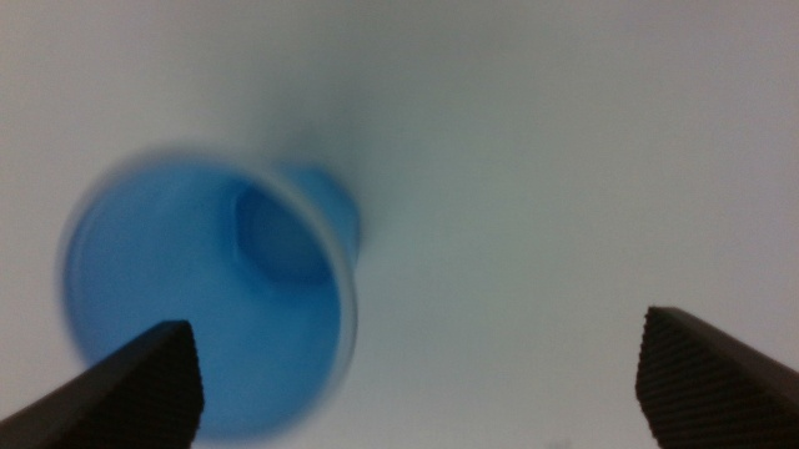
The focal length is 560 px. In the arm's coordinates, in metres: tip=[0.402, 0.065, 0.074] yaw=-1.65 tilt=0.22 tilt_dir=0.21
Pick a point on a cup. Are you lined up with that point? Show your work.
Cup: pixel (212, 237)
Spot straight below the gripper: (430, 284)
Offset right in the image ~ -0.074 m
Offset up in the image ~ 0.018 m
Image right, in the arm's axes = (cos(yaw), sin(yaw)) = (cos(-1.65), sin(-1.65)) = (-0.079, -0.997)
Image up, in the arm's axes = (-sin(yaw), cos(yaw)) = (0.997, -0.079)
Move = offset right * image right + offset up * image up = -0.074 * (-0.079, -0.997) + 0.018 * (0.997, -0.079) = (0.024, 0.072) m
New position = tip + move = (0.402, 0.065) + (0.024, 0.072) = (0.426, 0.137) m
Length of the move = sqrt(0.024**2 + 0.072**2) = 0.076 m
Lined up (within 0.02 m)? 0.076 >= 0.02, so no
